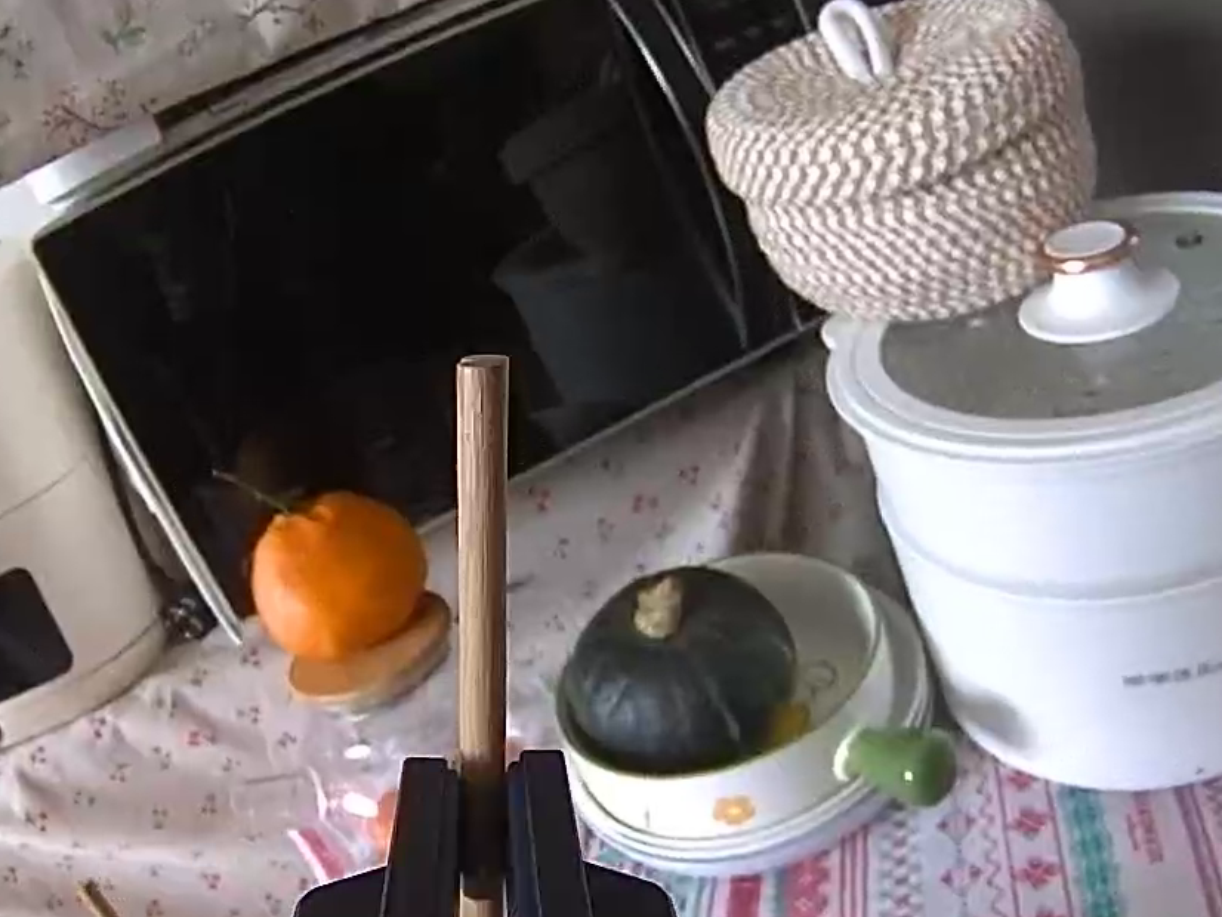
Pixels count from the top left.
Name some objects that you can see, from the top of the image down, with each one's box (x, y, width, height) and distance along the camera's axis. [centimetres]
- orange fruit: [250, 491, 176, 170], 48.3 cm
- white bowl: [559, 553, 370, 300], 44.8 cm
- dark green pumpkin: [561, 566, 235, 209], 44.3 cm
- glass jar: [229, 654, 326, 222], 50.9 cm

